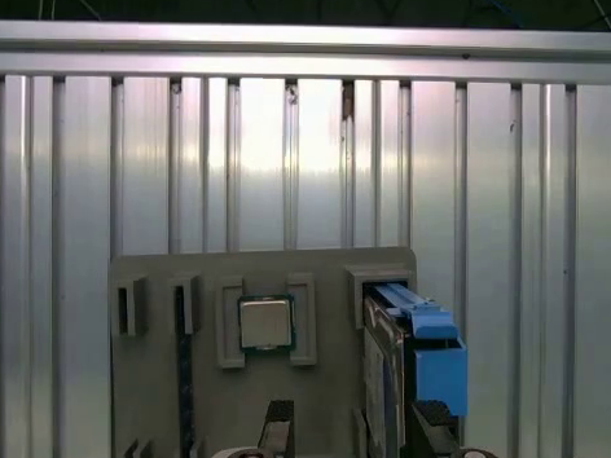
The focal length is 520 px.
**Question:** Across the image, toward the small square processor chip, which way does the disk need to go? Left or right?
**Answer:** left

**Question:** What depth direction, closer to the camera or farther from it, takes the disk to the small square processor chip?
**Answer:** farther

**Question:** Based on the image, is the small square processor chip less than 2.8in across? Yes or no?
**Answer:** Yes.

